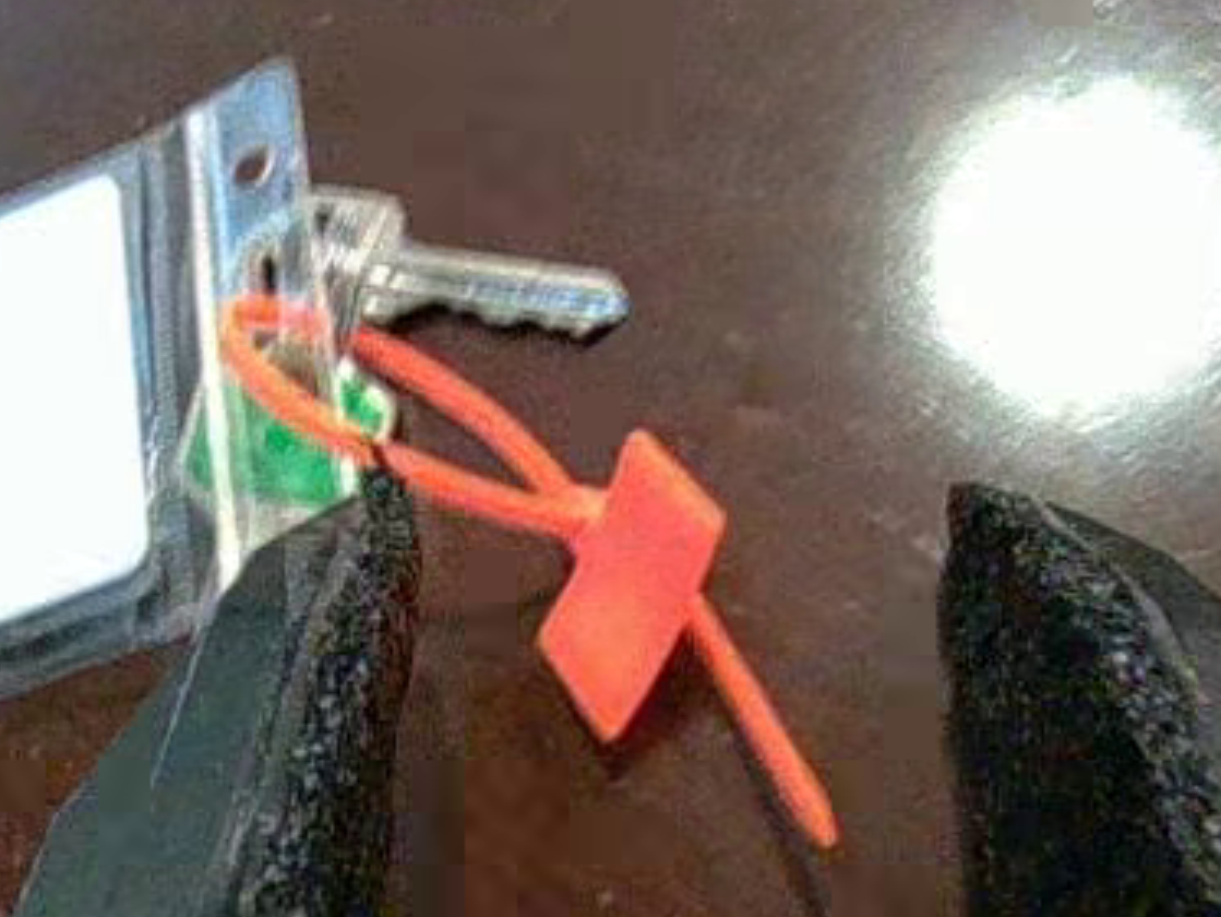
### Which is the more distant of the red tag and the silver key at (384, 276)?
silver key

### Actual length of the red tag, please. Report lengths in inches. Leave out the unit.
0.9

